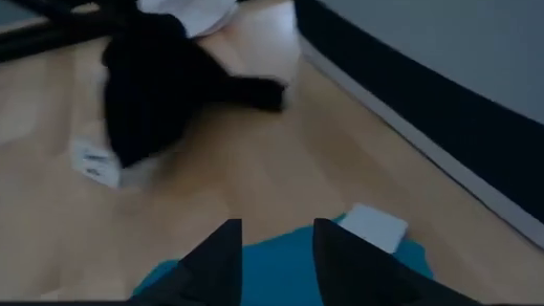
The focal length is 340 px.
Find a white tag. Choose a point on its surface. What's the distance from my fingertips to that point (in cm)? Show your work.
Where the fingertips would meet: pixel (277, 232), depth ≈ 10.9 cm
White tag: pixel (381, 228), depth ≈ 22.2 cm
Ahead = object depth - fingertip depth = 22.2 - 10.9 = 11.3 cm
Right of the fingertips ≈ 7.9 cm
Down from the fingertips ≈ 1.7 cm
Total distance = √(ahead² + right² + down²) = √(11.3² + 7.9² + 1.7²) = 13.9 cm
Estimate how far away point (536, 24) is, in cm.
15.6
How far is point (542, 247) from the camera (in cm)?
22.1
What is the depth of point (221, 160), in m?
0.318
